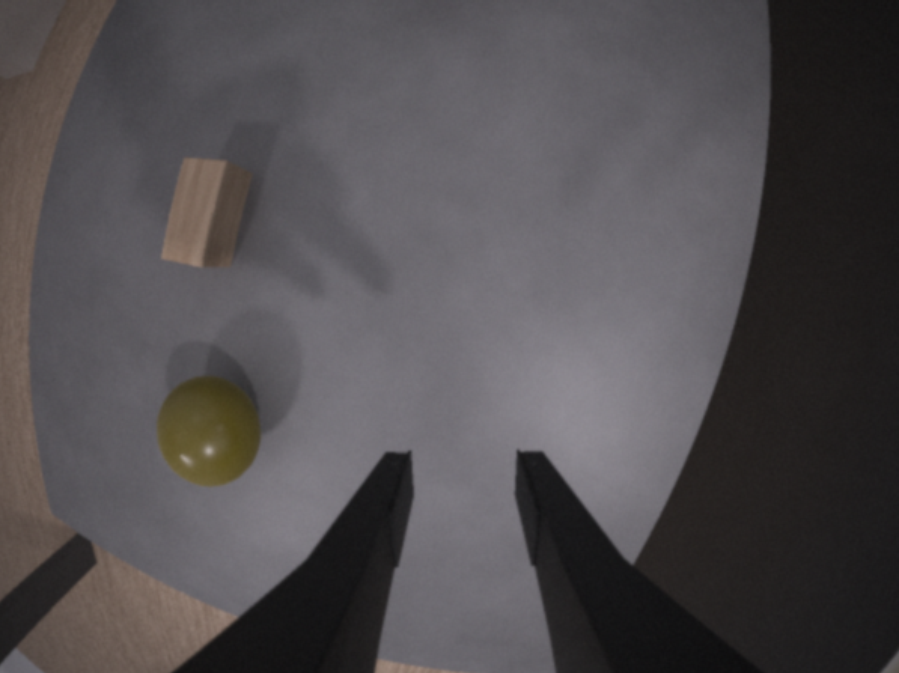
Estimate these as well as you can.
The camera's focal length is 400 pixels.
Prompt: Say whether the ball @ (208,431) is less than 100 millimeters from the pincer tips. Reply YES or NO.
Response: NO

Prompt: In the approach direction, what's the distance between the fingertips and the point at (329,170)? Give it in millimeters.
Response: 127 millimeters from the fingertips.

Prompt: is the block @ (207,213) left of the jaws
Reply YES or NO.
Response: YES

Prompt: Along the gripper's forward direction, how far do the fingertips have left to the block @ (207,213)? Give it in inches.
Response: About 3.5 inches.

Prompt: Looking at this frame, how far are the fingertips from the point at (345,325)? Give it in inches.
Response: Approximately 5.9 inches.

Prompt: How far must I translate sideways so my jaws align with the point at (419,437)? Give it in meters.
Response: About 0.028 meters left.

